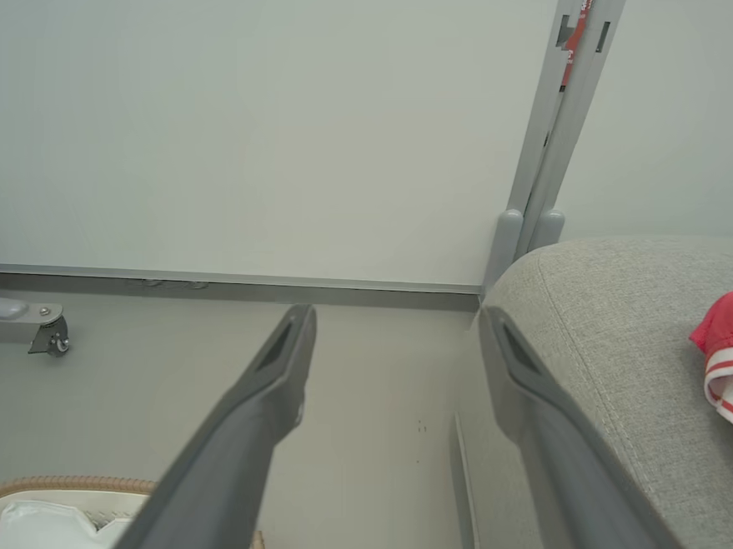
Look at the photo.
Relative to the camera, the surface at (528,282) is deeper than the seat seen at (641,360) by 11.1 cm.
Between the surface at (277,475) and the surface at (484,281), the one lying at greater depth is the surface at (484,281).
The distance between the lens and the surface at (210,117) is 57.7 cm.
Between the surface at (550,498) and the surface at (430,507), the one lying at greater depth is the surface at (430,507).
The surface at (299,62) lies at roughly 53.3 cm from the camera.
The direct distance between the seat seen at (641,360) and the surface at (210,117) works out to 57.8 cm.
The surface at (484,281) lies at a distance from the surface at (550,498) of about 68.1 cm.
